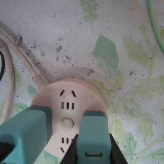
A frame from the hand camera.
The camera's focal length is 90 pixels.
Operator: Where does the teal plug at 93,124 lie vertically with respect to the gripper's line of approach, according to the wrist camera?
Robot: Up by 2 cm
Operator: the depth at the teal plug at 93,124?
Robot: ~8 cm
